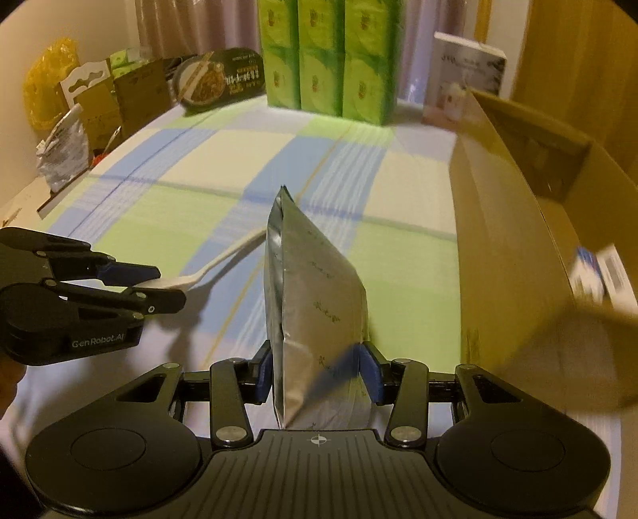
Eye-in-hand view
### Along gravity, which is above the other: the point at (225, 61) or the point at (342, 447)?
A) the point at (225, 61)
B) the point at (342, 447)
B)

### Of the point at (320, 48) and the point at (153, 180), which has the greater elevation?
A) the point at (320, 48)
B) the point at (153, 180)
A)

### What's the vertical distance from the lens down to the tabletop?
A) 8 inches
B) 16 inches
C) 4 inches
A)

